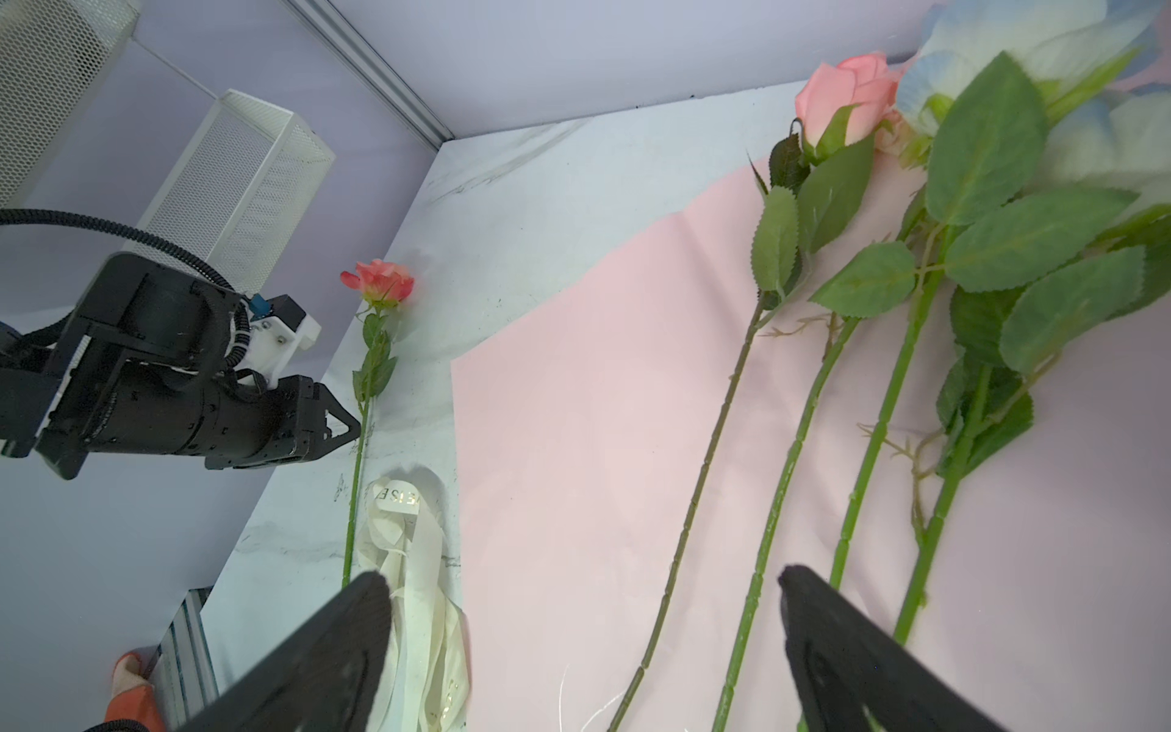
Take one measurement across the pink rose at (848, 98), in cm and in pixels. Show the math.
Actual span ≈ 4.7 cm
Edge pixels: (841, 62), (857, 140)
Span in pixels = sqrt((857 - 841)^2 + (140 - 62)^2) = 80 px
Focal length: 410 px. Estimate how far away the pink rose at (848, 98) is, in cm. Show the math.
Distance = focal length * actual span / span in pixels = 410 * 4.7 / 80 = 24.1 cm
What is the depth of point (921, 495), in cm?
19.6
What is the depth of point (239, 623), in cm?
47.4
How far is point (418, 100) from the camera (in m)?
0.617
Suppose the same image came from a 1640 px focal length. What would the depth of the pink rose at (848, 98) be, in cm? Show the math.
Distance = focal length * actual span / span in pixels = 1640 * 4.7 / 80 = 96.3 cm
